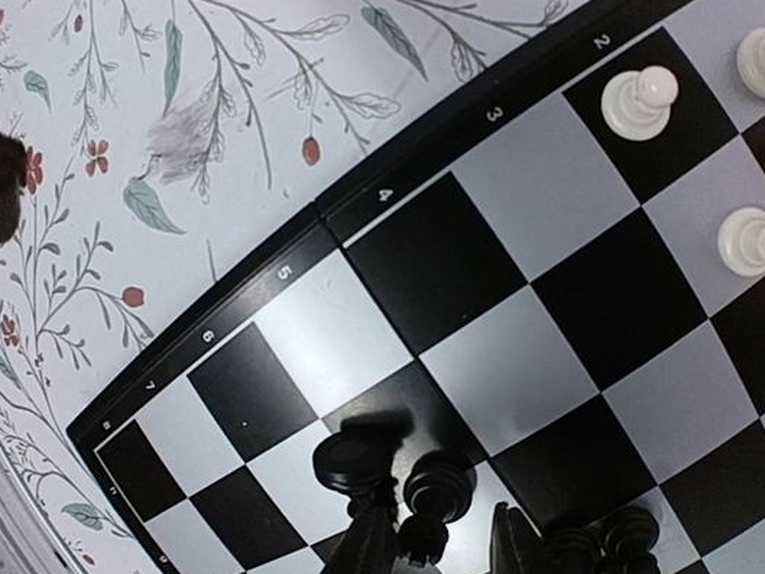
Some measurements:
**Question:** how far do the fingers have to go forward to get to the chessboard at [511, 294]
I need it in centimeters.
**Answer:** 3.7 centimeters.

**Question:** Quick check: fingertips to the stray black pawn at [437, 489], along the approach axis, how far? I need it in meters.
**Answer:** 0.017 meters.

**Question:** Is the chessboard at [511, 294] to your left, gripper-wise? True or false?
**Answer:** False.

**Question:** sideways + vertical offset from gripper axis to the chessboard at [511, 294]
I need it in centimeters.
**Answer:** Right by 1.7 centimeters, up by 3.6 centimeters.

